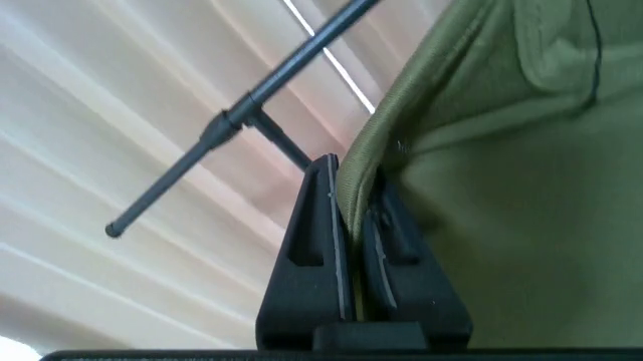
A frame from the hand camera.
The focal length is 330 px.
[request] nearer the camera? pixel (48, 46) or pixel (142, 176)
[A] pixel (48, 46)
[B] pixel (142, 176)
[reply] [A] pixel (48, 46)
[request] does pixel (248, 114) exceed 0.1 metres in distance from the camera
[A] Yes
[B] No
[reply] [A] Yes
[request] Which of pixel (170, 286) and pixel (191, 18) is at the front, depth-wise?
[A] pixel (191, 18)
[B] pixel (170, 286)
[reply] [A] pixel (191, 18)
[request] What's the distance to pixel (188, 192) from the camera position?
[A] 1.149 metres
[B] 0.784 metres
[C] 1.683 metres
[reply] [B] 0.784 metres
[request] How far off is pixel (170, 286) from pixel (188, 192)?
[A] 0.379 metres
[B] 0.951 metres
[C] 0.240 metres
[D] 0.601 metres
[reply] [A] 0.379 metres
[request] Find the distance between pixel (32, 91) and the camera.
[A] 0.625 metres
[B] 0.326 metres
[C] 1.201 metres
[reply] [A] 0.625 metres
